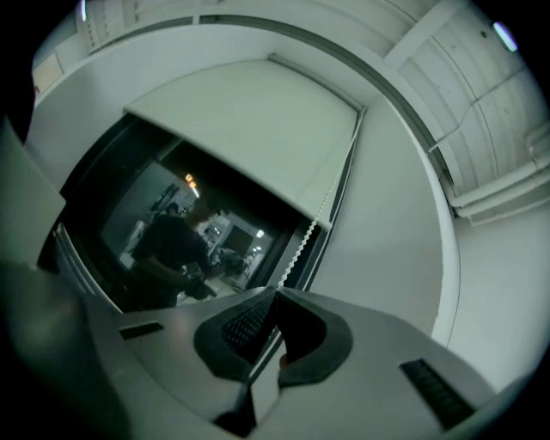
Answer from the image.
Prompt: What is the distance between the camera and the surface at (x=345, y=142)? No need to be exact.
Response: Around 0.46m.

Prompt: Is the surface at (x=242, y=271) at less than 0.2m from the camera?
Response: no

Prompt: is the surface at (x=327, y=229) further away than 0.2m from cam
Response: yes

